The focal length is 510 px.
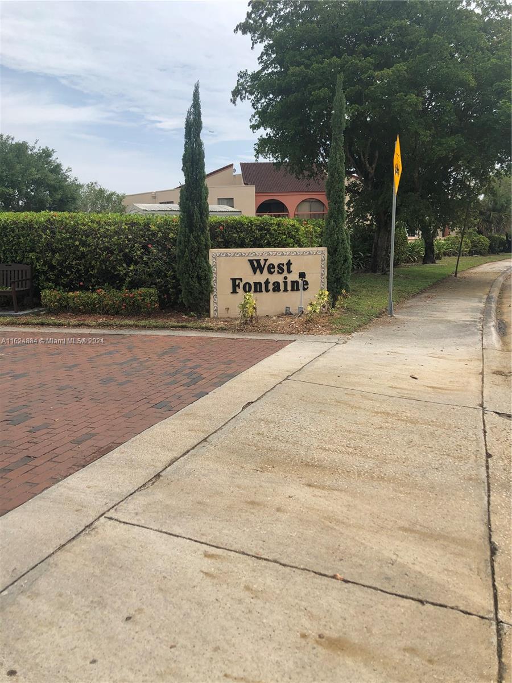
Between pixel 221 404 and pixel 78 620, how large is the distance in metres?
2.90

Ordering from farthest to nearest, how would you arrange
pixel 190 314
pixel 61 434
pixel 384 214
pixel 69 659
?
pixel 384 214 > pixel 190 314 > pixel 61 434 > pixel 69 659

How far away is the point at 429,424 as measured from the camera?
457cm

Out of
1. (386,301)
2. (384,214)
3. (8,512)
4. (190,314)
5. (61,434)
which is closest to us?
(8,512)

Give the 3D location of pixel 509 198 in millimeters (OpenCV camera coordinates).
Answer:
(21216, -11929, 42469)

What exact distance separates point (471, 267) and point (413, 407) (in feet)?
82.4

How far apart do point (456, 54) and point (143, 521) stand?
63.5ft

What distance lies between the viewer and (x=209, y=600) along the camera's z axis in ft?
7.85

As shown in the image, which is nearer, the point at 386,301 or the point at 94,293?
the point at 94,293

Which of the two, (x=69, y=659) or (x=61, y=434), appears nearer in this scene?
(x=69, y=659)

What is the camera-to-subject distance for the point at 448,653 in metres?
2.11

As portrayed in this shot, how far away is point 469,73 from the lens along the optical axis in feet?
52.9

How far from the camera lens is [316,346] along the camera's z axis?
7.84 m

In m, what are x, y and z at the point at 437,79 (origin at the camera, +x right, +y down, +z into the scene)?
(5.83, -8.39, 16.28)

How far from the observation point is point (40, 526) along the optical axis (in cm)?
300

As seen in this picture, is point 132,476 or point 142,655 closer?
point 142,655

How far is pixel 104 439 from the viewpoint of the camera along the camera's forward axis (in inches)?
168

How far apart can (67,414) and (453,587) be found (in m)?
3.68

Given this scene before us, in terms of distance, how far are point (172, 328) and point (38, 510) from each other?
6620 millimetres

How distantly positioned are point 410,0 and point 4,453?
1896cm

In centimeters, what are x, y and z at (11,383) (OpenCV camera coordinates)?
(-289, 49, 598)

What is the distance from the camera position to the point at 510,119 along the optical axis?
53.6ft

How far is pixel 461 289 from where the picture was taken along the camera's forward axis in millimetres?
16828
